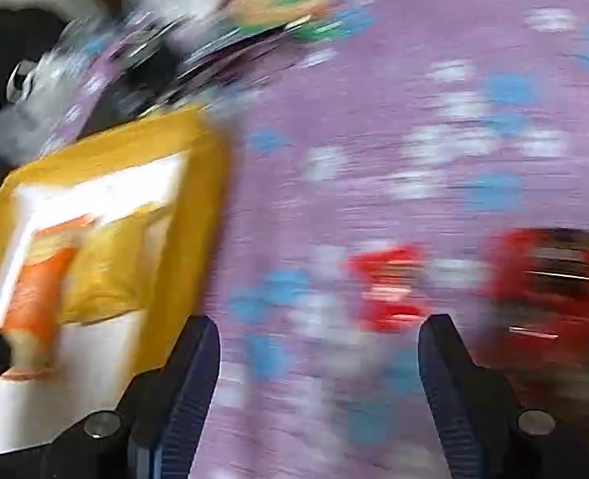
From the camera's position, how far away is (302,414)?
0.21 meters

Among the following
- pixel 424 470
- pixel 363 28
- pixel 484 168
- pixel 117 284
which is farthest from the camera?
pixel 363 28

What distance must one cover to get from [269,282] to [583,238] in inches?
6.09

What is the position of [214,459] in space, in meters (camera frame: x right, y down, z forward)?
(-0.038, 0.104, 0.218)

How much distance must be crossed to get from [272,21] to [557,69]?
0.21 metres

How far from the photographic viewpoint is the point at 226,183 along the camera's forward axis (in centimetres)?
30.8

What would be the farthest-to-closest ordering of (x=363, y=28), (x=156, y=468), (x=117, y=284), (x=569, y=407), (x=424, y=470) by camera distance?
(x=363, y=28) > (x=117, y=284) > (x=424, y=470) > (x=569, y=407) > (x=156, y=468)

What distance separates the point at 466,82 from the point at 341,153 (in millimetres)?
86

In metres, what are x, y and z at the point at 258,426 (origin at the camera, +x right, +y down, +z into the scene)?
(-0.017, 0.086, 0.217)

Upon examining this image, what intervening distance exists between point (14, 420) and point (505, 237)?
12.94 inches

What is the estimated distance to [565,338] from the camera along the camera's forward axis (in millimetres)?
159

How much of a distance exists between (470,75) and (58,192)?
1.123 feet

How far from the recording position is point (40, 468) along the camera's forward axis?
2.89 inches

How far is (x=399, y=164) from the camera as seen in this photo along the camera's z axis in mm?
261

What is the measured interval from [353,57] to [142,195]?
0.18m

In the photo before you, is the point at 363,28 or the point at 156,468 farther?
the point at 363,28

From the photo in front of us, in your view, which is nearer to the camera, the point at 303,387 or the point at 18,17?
the point at 303,387

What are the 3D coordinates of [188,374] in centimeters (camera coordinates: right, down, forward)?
(-2.2, 2.8, 10.0)

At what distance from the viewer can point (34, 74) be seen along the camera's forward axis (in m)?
1.18

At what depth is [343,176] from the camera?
0.28 metres

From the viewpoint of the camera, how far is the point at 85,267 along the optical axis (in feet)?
0.94

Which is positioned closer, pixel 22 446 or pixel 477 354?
pixel 477 354

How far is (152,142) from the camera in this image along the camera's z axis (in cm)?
33.6
